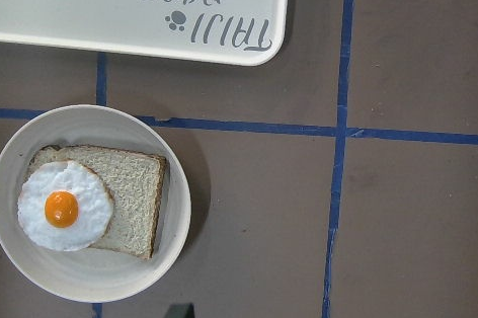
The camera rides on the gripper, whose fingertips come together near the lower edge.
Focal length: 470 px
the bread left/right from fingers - left: 17.9 centimetres
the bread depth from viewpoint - 46.3 centimetres
